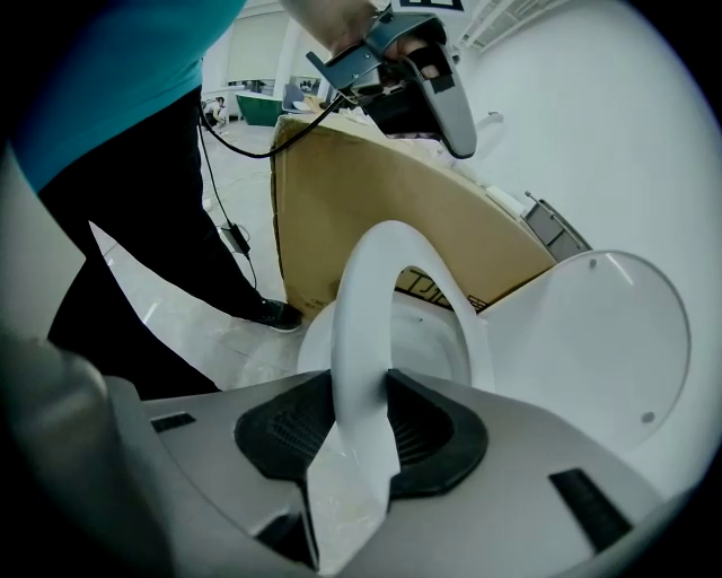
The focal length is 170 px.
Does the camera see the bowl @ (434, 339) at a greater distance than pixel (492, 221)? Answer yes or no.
yes

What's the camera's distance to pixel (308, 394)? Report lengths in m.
~0.079 meters

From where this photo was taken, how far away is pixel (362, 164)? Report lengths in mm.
~220 millimeters

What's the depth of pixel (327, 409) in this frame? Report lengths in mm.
~95 millimeters

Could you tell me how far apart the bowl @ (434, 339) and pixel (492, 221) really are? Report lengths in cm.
~31.5 centimeters

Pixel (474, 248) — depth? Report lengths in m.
~0.288 meters

